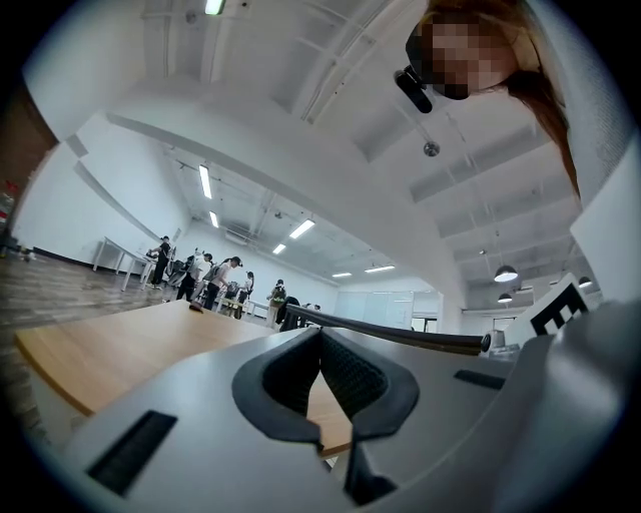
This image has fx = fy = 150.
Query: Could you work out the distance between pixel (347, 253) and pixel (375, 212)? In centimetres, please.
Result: It comes to 367.8 cm.
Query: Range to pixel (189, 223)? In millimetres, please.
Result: Approximately 4618 mm.
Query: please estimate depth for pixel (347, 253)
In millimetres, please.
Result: Its depth is about 5890 mm.
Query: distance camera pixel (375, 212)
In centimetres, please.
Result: Maybe 226.8 cm.
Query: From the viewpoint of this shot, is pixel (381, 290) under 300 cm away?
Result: nope
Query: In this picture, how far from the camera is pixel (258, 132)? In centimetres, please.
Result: It's roughly 147.6 cm from the lens.
